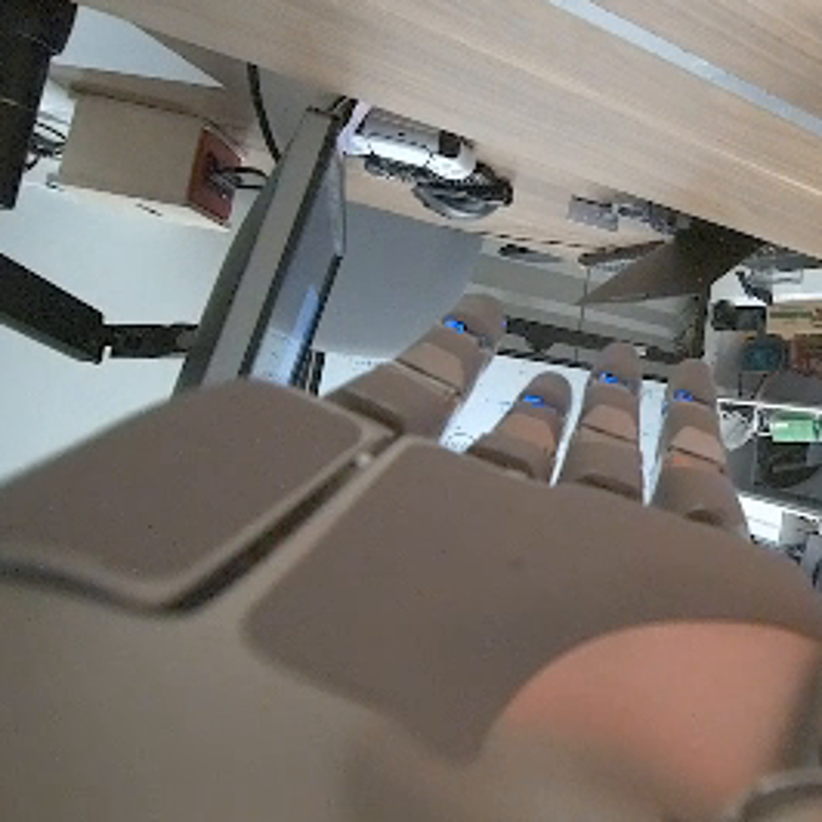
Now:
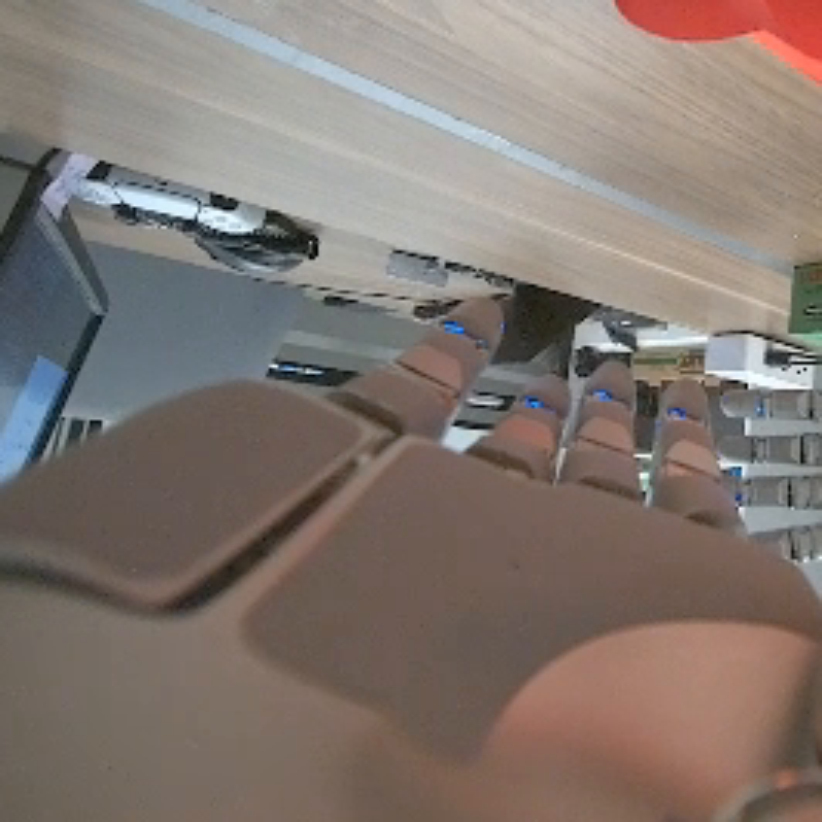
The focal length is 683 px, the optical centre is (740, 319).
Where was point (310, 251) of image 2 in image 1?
[506, 198]
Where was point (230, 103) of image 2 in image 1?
[498, 47]
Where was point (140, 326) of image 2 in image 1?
[364, 272]
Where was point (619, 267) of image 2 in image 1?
[794, 200]
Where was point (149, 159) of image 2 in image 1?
[418, 103]
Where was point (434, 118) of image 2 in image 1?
[663, 51]
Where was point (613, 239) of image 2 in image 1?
[794, 169]
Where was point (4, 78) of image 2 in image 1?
[333, 36]
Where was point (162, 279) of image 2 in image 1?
[379, 229]
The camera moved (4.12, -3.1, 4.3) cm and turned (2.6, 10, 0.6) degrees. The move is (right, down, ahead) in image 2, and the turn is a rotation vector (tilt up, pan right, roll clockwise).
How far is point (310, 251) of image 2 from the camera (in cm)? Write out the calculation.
Same point in image 1: (506, 198)
Lens distortion: small, but non-square pixels can throw off triangulation
Depth by eye ≈ 85.6 cm
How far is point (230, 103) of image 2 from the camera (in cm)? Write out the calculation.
Same point in image 1: (498, 47)
Lens distortion: small, but non-square pixels can throw off triangulation
Depth by eye ≈ 35.5 cm
